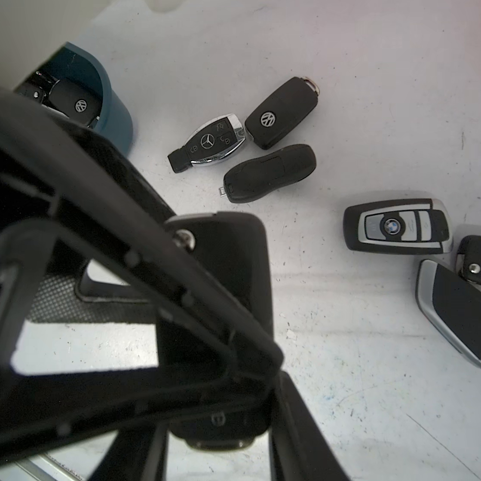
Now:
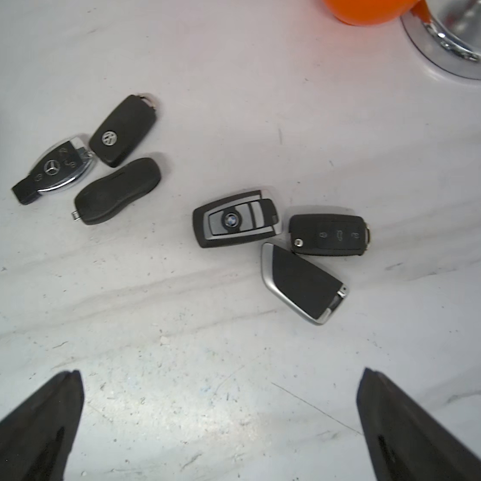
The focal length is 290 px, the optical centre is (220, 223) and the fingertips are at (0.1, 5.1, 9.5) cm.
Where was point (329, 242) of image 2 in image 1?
out of view
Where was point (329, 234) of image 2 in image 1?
out of view
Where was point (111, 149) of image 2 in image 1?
[268, 131]
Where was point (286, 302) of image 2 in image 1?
[443, 332]
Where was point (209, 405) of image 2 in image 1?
[330, 415]
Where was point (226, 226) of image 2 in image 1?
[384, 231]
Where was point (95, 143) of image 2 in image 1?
[252, 123]
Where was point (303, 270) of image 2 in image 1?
[474, 301]
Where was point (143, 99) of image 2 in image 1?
[307, 82]
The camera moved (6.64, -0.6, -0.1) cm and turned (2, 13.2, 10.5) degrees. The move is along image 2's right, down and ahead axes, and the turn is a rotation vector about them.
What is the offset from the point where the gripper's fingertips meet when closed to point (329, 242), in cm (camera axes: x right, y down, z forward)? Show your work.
Same point in image 1: out of view, so can't triangulate
Depth ≈ 24.1 cm
Right of the camera ≈ 9.1 cm
Down from the camera ≈ 1.4 cm
Offset = (right, down, depth) − fingertips = (9.1, 1.4, 24.1) − (0.1, 5.1, 9.5) = (9.0, -3.7, 14.6) cm
Would closing now pinch that exact spot? no
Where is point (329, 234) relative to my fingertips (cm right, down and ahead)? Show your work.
Same point in image 1: out of view, so can't triangulate
Depth ≈ 24.2 cm
Right of the camera = (x − centre x) × depth / focal length = (329 − 220) × 24.2 / 290 = 9.1 cm
Down from the camera = (y − centre y) × depth / focal length = (234 − 223) × 24.2 / 290 = 0.9 cm
Offset = (right, down, depth) − fingertips = (9.1, 0.9, 24.2) − (0.1, 5.1, 9.5) = (9.0, -4.2, 14.7) cm
Would closing now pinch that exact spot? no
